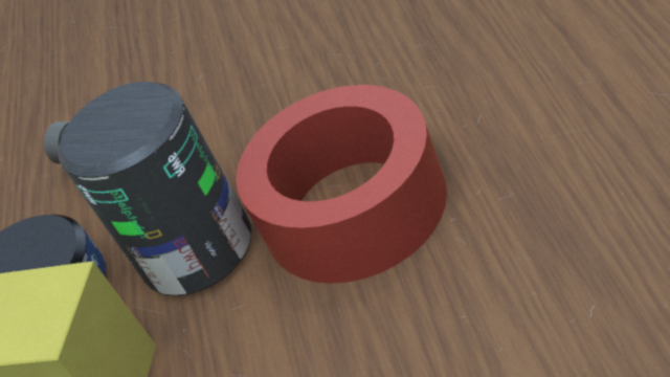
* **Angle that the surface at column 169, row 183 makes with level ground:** 90 deg
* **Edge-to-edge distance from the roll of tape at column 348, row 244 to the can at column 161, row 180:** 8 millimeters
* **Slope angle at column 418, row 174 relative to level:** 89 deg
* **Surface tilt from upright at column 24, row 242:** 90 deg
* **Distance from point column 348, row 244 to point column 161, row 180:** 105 millimeters
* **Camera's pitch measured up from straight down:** 48 deg
